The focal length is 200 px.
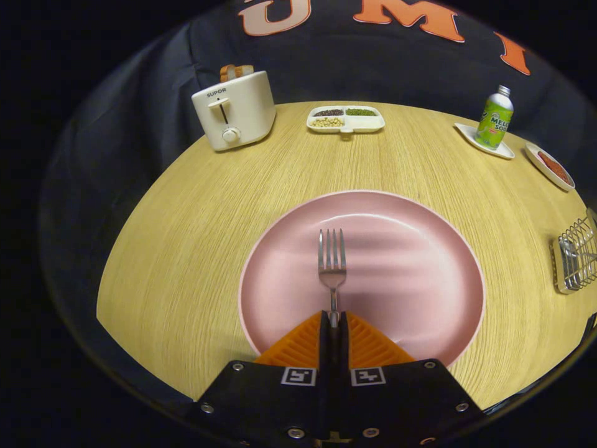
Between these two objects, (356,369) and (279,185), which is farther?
(279,185)

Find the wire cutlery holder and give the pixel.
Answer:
(581, 255)

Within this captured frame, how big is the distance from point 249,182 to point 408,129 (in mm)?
342

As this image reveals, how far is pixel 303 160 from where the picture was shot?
30.9 centimetres

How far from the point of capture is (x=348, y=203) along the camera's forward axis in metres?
0.205

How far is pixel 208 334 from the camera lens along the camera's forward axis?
169 millimetres

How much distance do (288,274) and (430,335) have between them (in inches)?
5.73

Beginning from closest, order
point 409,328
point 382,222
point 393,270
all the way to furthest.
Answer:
1. point 409,328
2. point 393,270
3. point 382,222

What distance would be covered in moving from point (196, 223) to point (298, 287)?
0.183 m

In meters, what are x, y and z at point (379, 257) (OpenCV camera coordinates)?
(0.076, 0.036, 0.180)

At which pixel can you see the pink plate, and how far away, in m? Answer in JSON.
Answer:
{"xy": [416, 274], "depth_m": 0.161}

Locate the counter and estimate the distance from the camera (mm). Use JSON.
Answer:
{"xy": [192, 224], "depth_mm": 268}

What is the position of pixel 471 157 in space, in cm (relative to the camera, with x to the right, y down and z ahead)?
(31.3, -15.2, 26.0)

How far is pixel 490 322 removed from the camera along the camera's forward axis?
0.359 feet

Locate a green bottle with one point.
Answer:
(494, 117)

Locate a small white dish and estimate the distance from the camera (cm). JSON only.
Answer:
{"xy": [471, 136], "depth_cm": 30.0}

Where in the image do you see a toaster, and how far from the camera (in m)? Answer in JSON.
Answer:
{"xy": [234, 111], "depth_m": 0.290}

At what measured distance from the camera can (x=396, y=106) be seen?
0.437 metres

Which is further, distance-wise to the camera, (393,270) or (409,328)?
(393,270)

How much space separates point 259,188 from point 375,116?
0.300 meters

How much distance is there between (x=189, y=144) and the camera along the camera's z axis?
0.729 metres

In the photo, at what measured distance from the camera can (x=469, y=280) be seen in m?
0.129

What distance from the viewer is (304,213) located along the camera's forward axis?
0.662 feet
